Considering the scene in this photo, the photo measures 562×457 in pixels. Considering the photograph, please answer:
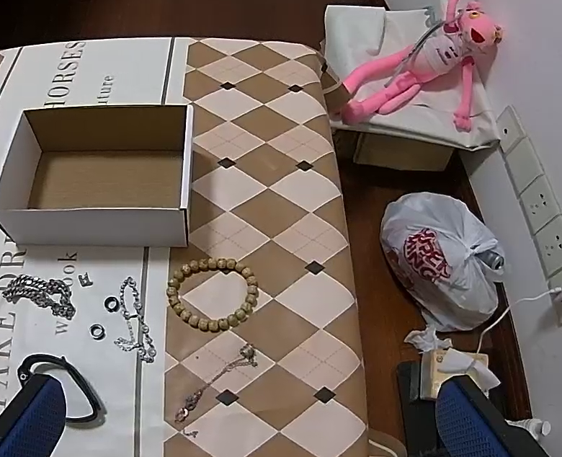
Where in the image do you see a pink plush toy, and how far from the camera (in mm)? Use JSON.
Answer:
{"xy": [426, 65], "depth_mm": 912}

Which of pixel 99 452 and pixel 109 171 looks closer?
pixel 99 452

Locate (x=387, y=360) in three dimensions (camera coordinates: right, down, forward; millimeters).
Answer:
(216, 260, 843)

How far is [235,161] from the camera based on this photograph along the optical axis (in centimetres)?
47.5

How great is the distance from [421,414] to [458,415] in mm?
785

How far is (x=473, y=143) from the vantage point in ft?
2.969

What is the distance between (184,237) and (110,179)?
0.114 meters

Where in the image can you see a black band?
(81, 385)

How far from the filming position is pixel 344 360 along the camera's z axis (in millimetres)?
386

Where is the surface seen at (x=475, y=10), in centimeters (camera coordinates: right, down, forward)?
(41.9, -46.4, 80.0)

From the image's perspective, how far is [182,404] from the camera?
0.348 meters

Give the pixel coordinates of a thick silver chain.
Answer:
[39,293]

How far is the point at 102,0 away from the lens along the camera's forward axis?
4.264 feet

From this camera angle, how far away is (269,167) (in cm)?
47.7

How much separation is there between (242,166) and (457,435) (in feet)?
1.323

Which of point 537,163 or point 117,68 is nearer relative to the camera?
point 117,68

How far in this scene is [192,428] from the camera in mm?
339

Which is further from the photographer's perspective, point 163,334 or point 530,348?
point 530,348

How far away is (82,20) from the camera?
4.052 ft

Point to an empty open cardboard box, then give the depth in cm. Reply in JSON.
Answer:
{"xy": [103, 179], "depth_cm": 43.8}

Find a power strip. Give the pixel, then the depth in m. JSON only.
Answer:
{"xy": [546, 215], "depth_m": 0.739}

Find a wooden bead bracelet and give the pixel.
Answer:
(212, 293)

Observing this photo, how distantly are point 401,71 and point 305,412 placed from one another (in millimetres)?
804
